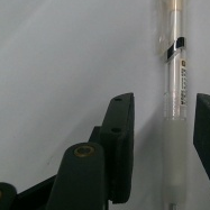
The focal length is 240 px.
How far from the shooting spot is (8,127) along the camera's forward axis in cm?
13.6

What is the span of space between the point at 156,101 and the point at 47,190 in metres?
0.07

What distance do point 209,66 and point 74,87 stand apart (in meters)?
0.07

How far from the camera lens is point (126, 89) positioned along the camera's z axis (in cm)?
13.0

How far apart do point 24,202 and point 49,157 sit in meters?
0.06

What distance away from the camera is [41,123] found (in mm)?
134

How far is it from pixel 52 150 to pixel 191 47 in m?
0.09

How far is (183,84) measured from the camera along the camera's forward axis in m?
0.12

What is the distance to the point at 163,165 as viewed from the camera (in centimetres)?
11.8

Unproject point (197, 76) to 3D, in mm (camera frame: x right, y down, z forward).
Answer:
(49, -15, 125)

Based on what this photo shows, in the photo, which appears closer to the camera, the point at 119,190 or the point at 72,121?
the point at 119,190

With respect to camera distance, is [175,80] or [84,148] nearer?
[84,148]

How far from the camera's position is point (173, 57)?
123 millimetres

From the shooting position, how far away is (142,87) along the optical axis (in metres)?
0.13

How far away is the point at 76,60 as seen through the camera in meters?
0.14

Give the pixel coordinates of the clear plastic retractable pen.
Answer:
[175, 116]

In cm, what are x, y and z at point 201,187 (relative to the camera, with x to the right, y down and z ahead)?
(4.8, 4.2, 11.5)

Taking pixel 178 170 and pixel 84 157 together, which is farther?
pixel 178 170
